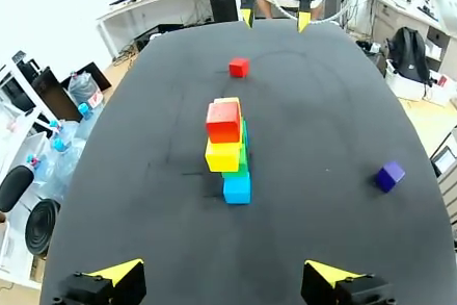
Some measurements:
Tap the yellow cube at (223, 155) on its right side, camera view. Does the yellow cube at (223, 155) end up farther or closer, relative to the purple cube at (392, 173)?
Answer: Farther
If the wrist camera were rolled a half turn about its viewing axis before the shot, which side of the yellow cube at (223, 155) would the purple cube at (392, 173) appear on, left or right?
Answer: Left
